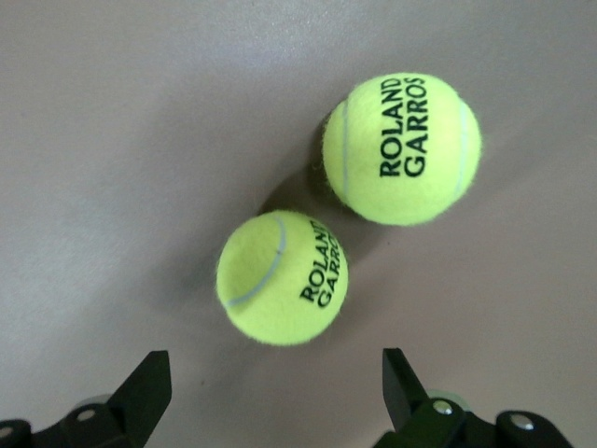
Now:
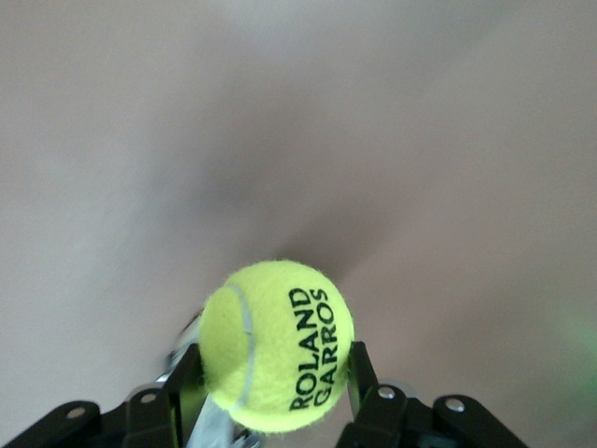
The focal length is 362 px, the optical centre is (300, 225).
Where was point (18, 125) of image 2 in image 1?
out of view
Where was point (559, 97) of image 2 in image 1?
[374, 342]
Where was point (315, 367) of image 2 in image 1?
moved
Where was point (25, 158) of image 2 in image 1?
out of view
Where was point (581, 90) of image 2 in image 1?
[402, 336]
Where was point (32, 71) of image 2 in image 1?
out of view
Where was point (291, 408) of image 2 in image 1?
moved
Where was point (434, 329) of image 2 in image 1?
out of view
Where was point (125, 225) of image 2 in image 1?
out of view
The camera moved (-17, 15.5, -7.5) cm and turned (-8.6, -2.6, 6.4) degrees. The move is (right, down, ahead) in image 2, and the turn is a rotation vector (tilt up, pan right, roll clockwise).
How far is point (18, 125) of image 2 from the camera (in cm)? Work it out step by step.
In image 1: out of view, so can't triangulate
Depth ≈ 32.2 cm
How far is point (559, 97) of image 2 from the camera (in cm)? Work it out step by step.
In image 1: (374, 342)
Lens distortion: small
Corrected for the turn = (374, 342) rotated by (8.6, 2.6, -6.4) degrees = (398, 276)
Shift in y = 276 - 97 = 179 px
Pixels from centre = 276 - 225 = 51 px
Depth = (focal length × move down - pixels from centre × move ahead) / shift = (362 × 15.5 - 51 × (-7.5)) / 179 = (5611 - (-382.5)) / 179 = 5993.5 / 179 = 33.5 cm
